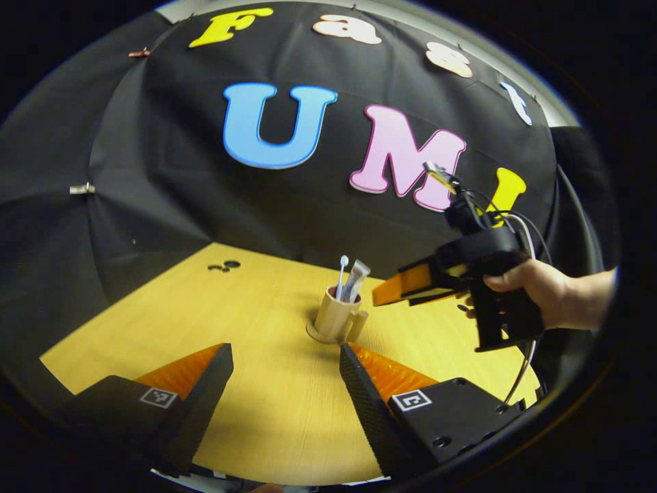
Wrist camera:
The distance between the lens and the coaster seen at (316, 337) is 0.413 meters.
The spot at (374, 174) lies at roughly 0.613 meters from the camera.
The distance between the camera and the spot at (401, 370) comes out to 0.107 meters.
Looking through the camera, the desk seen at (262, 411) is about 0.215 meters away.
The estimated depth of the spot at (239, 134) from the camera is 0.523 meters.
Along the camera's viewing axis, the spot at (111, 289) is 0.440 meters out.
